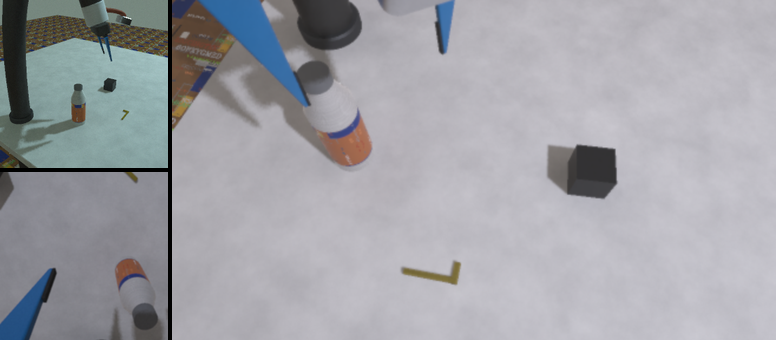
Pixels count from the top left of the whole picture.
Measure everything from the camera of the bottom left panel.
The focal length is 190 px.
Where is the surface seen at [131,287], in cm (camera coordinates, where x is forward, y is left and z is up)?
(25.9, -6.6, -4.4)

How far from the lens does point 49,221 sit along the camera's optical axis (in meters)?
0.350

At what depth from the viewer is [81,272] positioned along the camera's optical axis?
38.0 cm

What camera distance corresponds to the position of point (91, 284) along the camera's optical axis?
388 millimetres

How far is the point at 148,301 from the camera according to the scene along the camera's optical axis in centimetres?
24.0

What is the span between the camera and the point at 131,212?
0.332 meters

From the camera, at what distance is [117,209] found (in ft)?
1.091

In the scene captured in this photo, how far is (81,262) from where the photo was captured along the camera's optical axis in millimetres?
373

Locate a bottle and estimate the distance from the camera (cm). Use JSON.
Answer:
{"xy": [136, 292], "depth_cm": 25.0}

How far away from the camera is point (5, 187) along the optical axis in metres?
0.335
